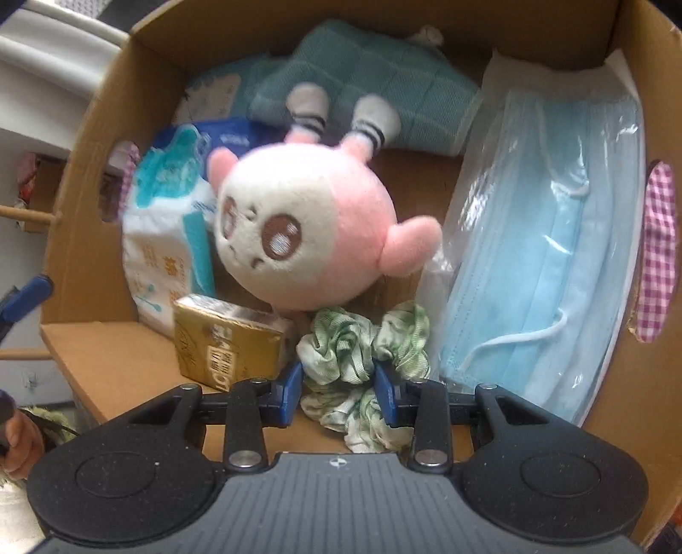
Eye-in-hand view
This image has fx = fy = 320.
**the surface at (163, 104) further than 0.1 m from cam
(Y/N)**
Y

**How far off is the surface at (495, 41) from whoever took this picture? [m] Tell me briefly.**
0.13 m or so.

**distance from the surface at (163, 104) to the surface at (342, 187)? [m] Tell me briefly.**
Around 0.24 m.

